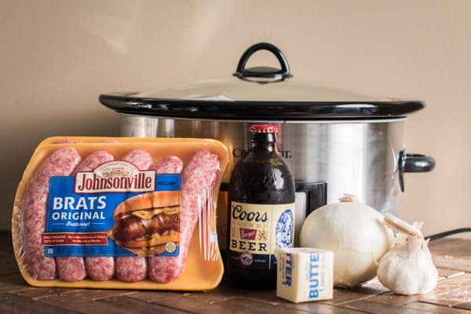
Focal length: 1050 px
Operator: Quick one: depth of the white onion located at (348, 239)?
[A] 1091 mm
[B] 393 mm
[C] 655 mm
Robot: A
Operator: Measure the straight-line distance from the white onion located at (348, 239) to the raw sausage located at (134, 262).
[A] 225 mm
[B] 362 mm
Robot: A
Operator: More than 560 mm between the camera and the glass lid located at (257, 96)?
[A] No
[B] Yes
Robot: B
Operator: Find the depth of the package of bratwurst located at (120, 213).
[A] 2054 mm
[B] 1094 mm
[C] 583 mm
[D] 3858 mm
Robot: B
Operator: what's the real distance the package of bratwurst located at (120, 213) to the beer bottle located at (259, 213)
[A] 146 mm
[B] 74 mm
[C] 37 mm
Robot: A
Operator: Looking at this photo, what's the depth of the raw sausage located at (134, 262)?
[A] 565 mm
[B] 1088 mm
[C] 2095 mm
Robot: B
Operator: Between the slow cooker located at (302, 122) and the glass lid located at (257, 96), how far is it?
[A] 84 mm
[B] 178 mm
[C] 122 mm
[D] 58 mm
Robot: D
